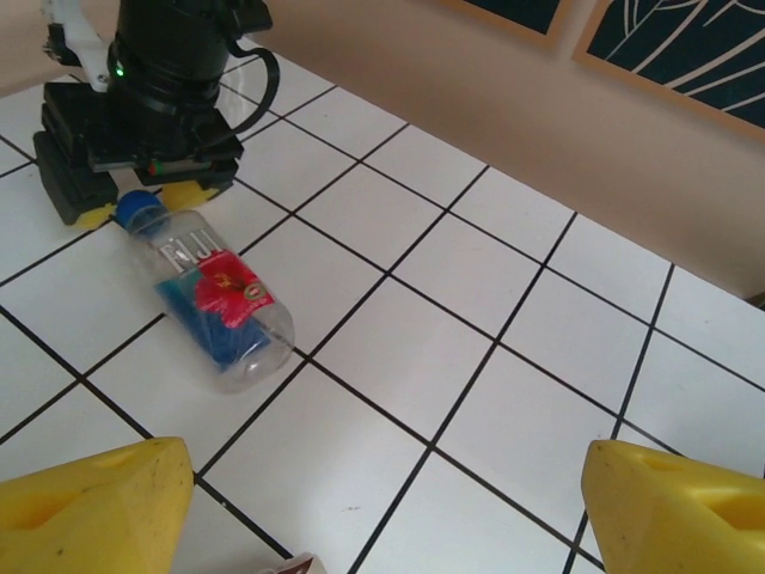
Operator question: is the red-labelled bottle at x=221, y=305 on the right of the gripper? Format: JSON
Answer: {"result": false}
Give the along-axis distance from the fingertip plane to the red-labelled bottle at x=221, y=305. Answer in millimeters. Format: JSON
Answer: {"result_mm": 182}
